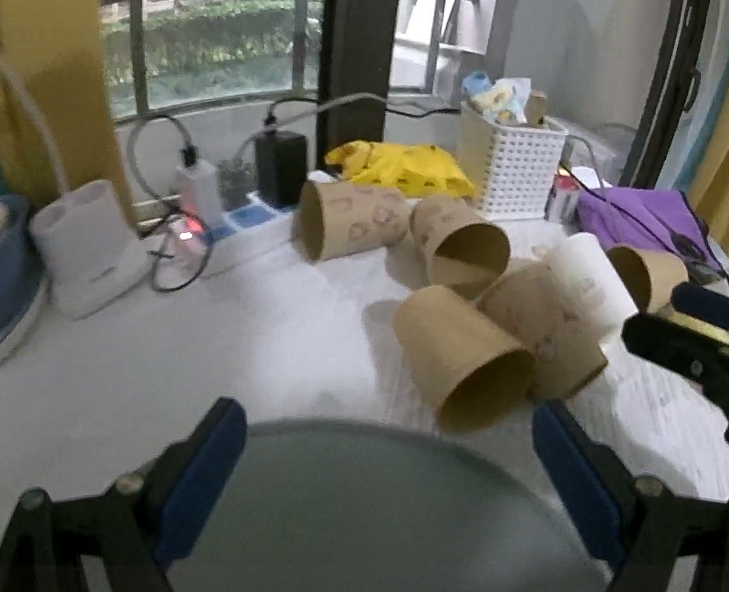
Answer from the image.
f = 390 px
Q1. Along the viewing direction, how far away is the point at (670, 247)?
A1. 344 mm

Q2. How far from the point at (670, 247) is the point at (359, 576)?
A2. 443 mm

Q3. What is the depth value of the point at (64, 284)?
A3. 275 mm

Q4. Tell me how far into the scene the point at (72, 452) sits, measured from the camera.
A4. 183 mm

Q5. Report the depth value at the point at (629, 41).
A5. 561 mm

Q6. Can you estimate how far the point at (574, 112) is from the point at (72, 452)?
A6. 905 mm

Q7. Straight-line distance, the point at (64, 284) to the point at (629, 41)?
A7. 1033 mm

